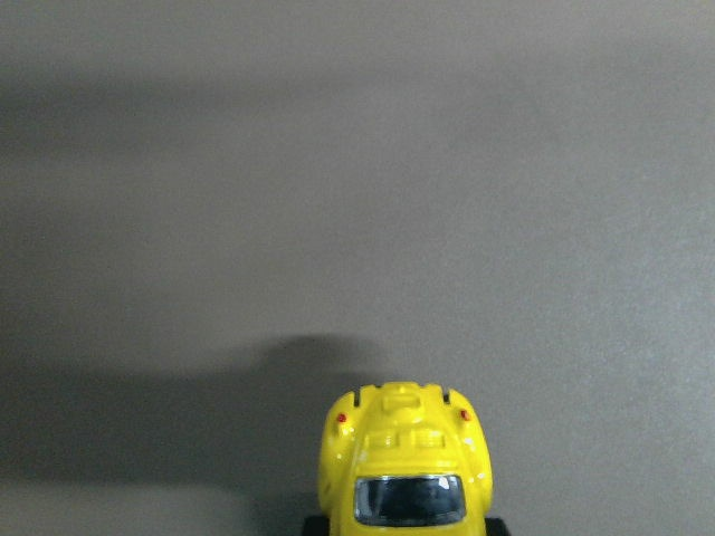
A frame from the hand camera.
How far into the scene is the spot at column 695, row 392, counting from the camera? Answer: ~19.8 centimeters.
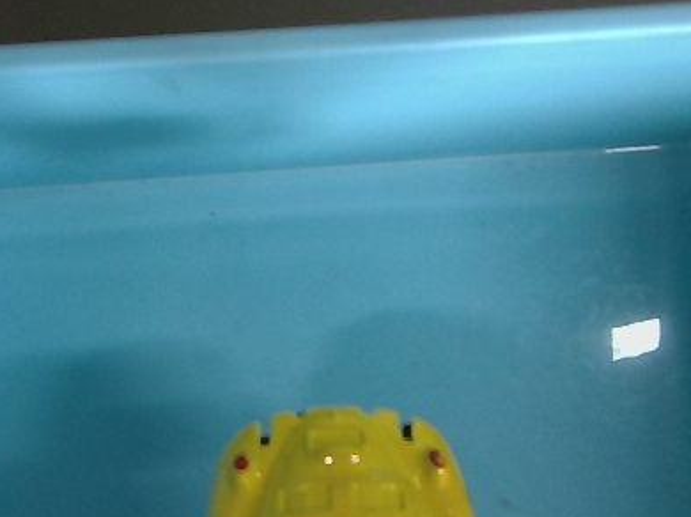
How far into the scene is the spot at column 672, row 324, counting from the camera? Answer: ~23.5 centimeters.
